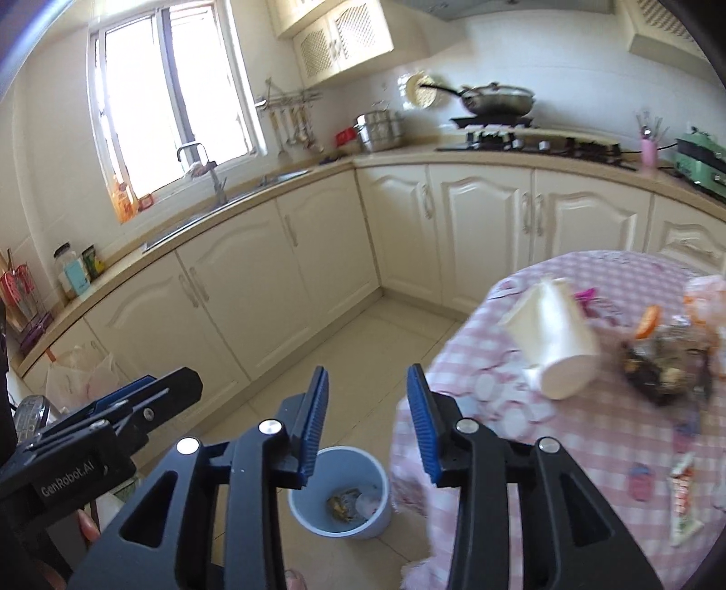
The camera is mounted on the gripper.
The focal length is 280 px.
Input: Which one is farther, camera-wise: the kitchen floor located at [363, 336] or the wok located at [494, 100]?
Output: The kitchen floor is farther.
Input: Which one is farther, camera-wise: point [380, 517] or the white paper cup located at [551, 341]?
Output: Point [380, 517] is farther.
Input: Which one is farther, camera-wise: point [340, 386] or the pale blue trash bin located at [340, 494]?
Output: Point [340, 386] is farther.
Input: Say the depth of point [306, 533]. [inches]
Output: 25.3 inches from the camera.
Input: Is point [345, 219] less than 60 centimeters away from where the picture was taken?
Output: no
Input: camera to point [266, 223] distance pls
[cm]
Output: It's about 98.7 centimeters away.
